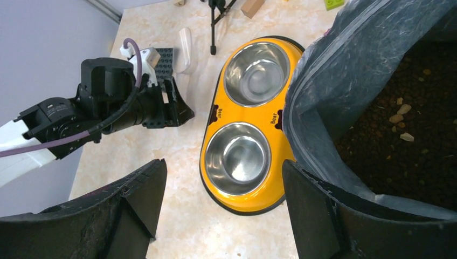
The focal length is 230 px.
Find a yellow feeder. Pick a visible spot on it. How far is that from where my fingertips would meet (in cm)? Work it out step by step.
Where the fingertips would meet: at (222, 163), depth ≈ 14.9 cm
Yellow feeder: at (246, 150), depth ≈ 47.5 cm
Forward = object depth - fingertip depth = 47.5 - 14.9 = 32.6 cm
Right of the fingertips ≈ 4.0 cm
Down from the fingertips ≈ 2.0 cm
Straight-line distance = sqrt(forward^2 + right^2 + down^2) = sqrt(32.6^2 + 4.0^2 + 2.0^2) = 32.9 cm
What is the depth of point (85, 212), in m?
0.067
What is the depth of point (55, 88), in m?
0.711
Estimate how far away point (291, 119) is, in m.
0.159
